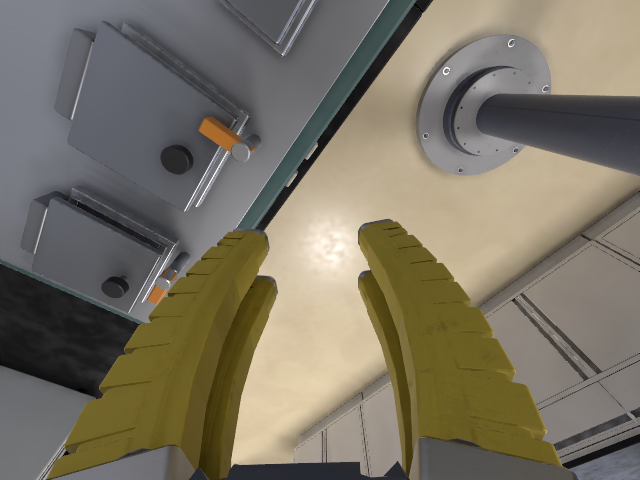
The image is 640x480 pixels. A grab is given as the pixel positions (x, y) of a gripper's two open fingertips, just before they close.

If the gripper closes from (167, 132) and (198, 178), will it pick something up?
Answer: Yes

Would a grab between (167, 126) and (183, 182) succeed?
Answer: Yes

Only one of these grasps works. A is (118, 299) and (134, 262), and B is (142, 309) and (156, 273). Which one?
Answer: A

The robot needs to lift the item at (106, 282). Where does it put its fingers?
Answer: [[104, 268], [139, 291]]

